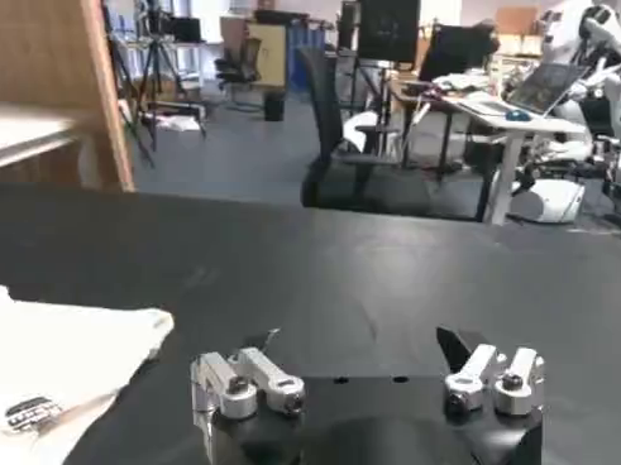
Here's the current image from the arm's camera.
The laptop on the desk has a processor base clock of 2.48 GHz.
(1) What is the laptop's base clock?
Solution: The laptop's base clock is 2.48 GHz.
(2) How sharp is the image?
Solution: Somewhat blurry and low resolution.
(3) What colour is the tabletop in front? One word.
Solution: Black
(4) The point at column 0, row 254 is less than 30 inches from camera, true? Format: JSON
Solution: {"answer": true}
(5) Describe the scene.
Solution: A metal gripper is over a black tabletop, with a piece of white material at the left edge. Behind it is a cluttered workspace with office chairs, desks, monitors and tripods. A white robot stands on the right near a desk with a laptop.
